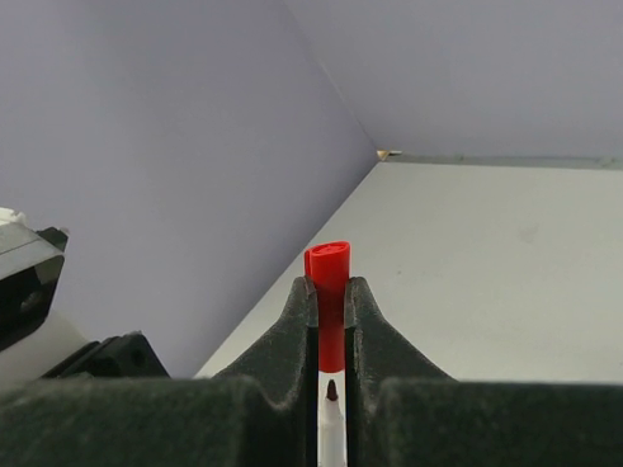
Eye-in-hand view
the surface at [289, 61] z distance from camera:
82.8 cm
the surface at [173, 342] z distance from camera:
78.9 cm
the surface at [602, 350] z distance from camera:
43.3 cm
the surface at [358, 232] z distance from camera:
79.5 cm
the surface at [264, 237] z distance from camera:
85.0 cm
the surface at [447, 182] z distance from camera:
75.6 cm
